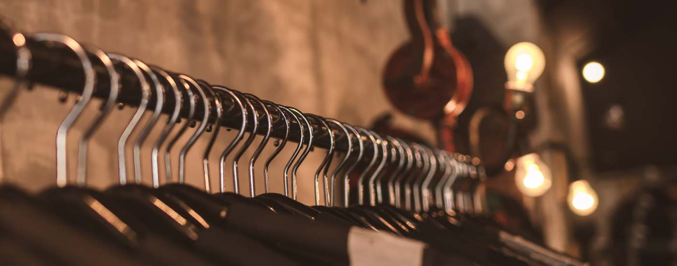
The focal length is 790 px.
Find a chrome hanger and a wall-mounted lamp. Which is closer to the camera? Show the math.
Chrome hanger: at (77, 106), depth ≈ 60.2 cm
Wall-mounted lamp: at (522, 77), depth ≈ 145.8 cm
Comparison: 60.2 < 145.8
Answer: chrome hanger
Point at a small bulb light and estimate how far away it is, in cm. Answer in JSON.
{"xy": [532, 175], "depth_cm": 178.8}
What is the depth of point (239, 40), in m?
1.334
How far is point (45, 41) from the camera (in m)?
0.596
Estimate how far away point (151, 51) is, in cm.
113.2
